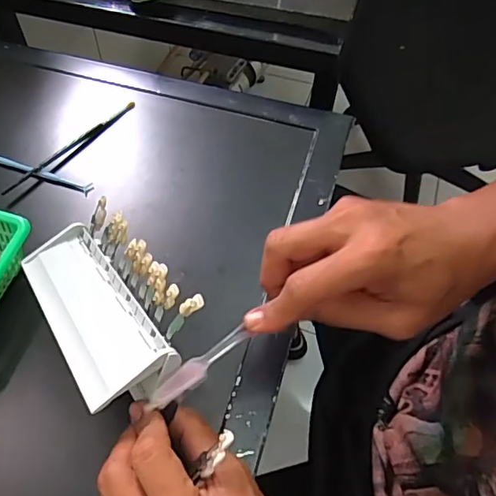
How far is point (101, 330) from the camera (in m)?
0.35
